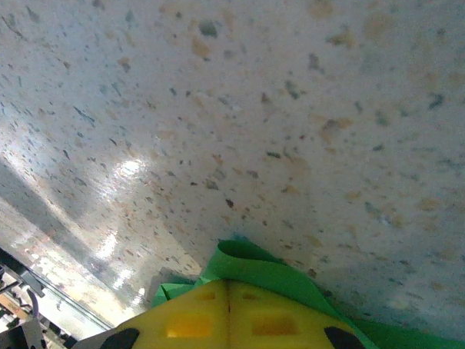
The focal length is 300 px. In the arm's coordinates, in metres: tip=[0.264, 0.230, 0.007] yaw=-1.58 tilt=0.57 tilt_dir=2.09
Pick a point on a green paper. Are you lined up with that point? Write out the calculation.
Green paper: at (237, 260)
Going straight down, the gripper lands at: (233, 290)
Offset right in the image ≈ 0.003 m
Offset up in the image ≈ 0.022 m
Image right, in the arm's axes = (cos(yaw), sin(yaw)) = (cos(-1.58), sin(-1.58)) = (-0.009, -1.000)
Image up, in the arm's axes = (-sin(yaw), cos(yaw)) = (1.000, -0.009)
Move = offset right × image right + offset up × image up = 0.003 × (-0.009, -1.000) + 0.022 × (1.000, -0.009) = (0.022, -0.003) m
Target = tip + move = (0.264, 0.230) + (0.022, -0.003) = (0.286, 0.227) m
Length of the move = √(0.022² + (-0.003)²) = 0.022 m
Lined up (within 0.02 m)? 0.022 ≥ 0.02, so no
